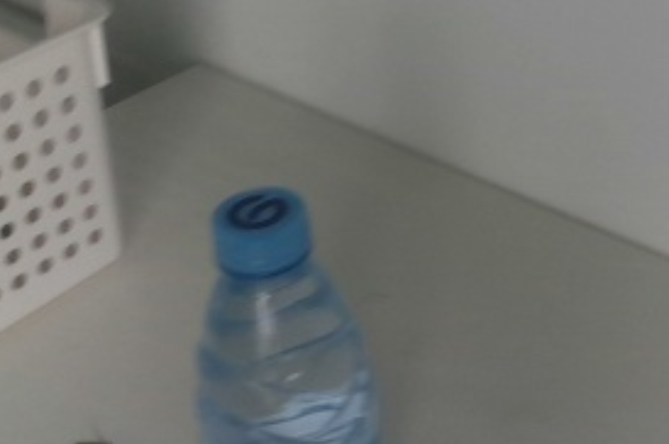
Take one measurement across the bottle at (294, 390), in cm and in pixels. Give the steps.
Physical size ≈ 6.2 cm
Endpoints: (198, 404), (372, 379)
Size in pixels = √((372 - 198)² + (404 - 379)²) = 176 px
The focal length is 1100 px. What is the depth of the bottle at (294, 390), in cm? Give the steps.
Depth = focal length × physical size / size in pixels = 1100 × 6.2 / 176 = 38.8 cm
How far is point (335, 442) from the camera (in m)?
0.386
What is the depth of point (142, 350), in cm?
56.8
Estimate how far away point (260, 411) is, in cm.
37.1
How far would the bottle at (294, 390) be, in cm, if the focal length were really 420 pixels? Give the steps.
Depth = focal length × physical size / size in pixels = 420 × 6.2 / 176 = 14.8 cm
